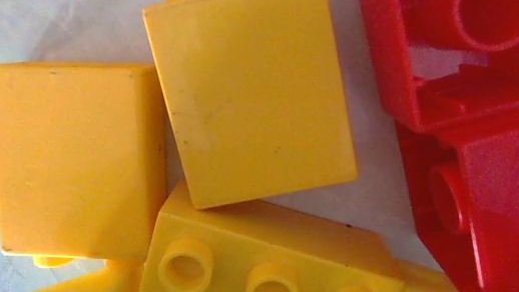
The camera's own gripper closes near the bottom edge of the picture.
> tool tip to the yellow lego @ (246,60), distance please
54 mm
